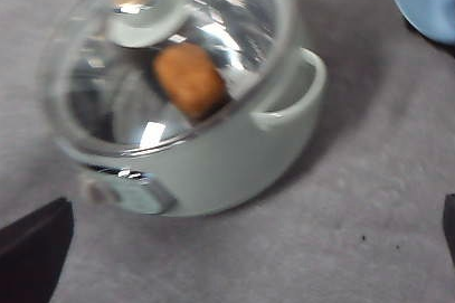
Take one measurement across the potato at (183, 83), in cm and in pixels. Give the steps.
Actual size ~ 5.3 cm
Edges: (167, 94), (214, 64)
Apparent size = sqrt((214 - 167)**2 + (94 - 64)**2) = 56 px
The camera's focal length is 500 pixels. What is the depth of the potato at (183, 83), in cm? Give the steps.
Depth = focal length * actual size / apparent size = 500 * 5.3 / 56 = 47.3 cm
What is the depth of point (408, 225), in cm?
41.8
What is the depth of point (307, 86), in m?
0.416
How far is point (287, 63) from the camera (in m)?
0.400
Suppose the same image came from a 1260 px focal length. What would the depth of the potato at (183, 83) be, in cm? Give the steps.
Depth = focal length * actual size / apparent size = 1260 * 5.3 / 56 = 119.2 cm
